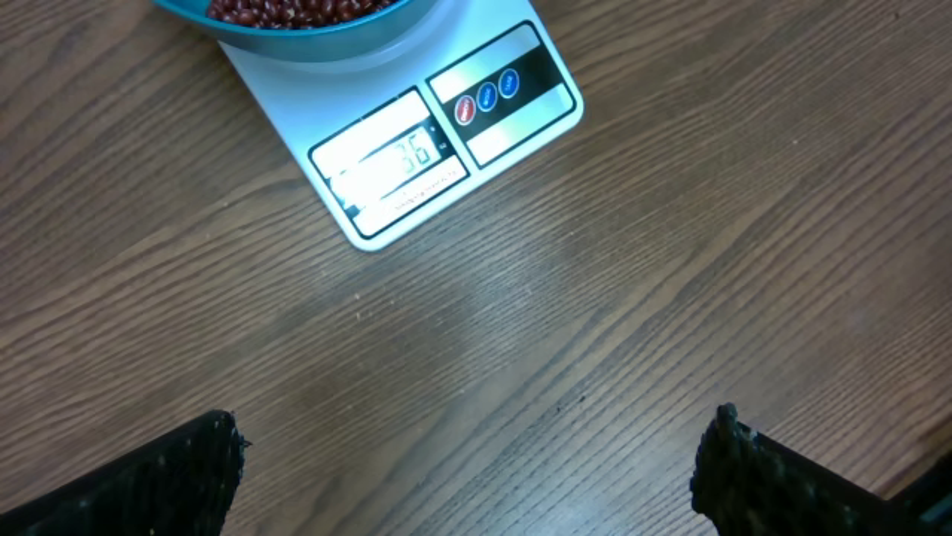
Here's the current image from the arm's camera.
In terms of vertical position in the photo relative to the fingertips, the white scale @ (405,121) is further up.
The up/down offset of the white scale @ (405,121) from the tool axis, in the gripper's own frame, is 3.0 cm up.
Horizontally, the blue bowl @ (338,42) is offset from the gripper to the left.
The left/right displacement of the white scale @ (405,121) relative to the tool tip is 3.8 cm to the left.
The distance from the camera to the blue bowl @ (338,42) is 20.1 cm.
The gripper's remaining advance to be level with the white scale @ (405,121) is 19.5 cm.
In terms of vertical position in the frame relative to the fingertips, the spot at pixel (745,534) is further down.
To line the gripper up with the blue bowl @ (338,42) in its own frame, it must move 6.9 cm up.
